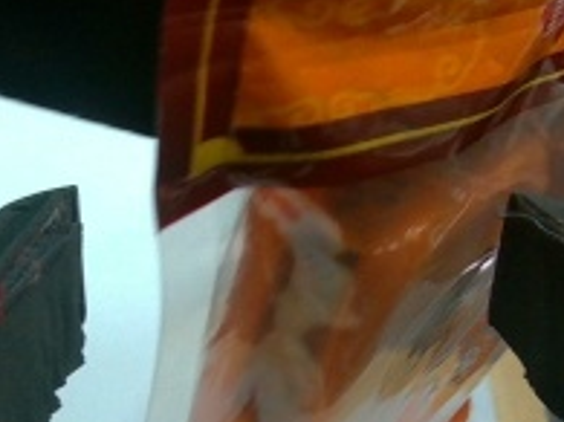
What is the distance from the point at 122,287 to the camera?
0.294 meters

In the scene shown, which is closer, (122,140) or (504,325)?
(504,325)

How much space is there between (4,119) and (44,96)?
790mm

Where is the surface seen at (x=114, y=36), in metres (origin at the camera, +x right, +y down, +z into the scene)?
(-0.284, -0.295, 1.041)

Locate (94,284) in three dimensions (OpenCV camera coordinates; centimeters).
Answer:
(-8.9, 3.5, 29.1)

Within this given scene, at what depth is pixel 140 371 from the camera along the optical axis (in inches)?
9.97

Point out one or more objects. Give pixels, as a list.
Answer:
- bag [368, 197]

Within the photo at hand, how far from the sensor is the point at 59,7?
1.039 metres

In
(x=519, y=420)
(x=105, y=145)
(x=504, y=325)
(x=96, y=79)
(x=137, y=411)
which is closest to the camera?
(x=504, y=325)

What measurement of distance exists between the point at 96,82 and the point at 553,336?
109.7cm

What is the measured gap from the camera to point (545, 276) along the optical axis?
9.3cm

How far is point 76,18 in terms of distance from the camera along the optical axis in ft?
3.415

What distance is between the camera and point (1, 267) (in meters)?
0.072

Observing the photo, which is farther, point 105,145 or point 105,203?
point 105,145

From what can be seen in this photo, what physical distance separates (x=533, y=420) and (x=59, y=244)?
292 mm

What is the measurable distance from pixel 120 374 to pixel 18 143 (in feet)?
0.662

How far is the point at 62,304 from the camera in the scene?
8.8 centimetres

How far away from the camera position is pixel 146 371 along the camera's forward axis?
254mm
